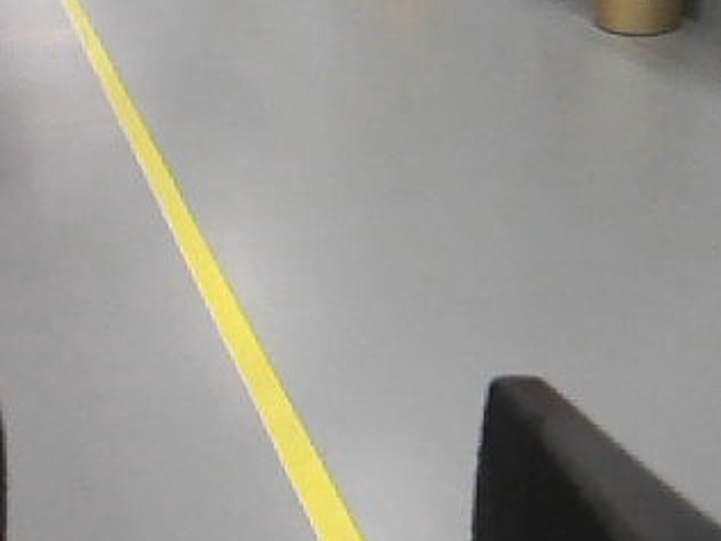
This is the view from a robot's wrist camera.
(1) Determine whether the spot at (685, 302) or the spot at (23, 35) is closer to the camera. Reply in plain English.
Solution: The spot at (685, 302) is the nearer one.
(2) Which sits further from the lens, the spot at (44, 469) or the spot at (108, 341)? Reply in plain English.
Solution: It would be the spot at (108, 341).
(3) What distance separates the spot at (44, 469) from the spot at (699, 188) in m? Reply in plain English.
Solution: roughly 1.47 m
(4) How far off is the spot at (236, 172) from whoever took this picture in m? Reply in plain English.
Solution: 2.49 m, roughly.
